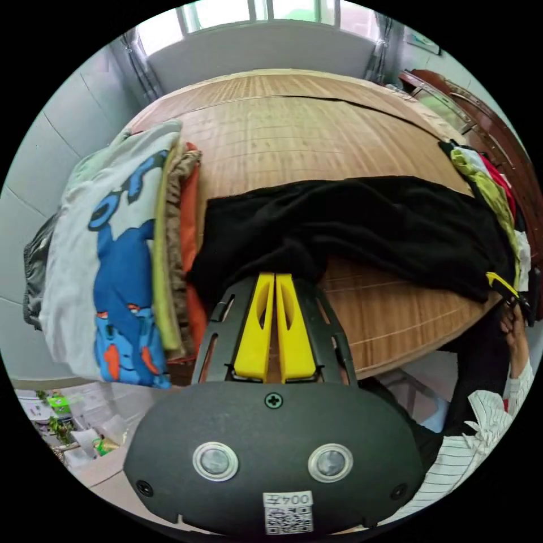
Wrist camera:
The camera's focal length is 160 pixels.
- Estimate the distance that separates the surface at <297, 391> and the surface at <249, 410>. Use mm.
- Straight line: 18 mm.
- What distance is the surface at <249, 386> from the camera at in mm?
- 47 mm.
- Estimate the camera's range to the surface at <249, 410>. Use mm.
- The surface at <249, 410> sits about 41 mm away.
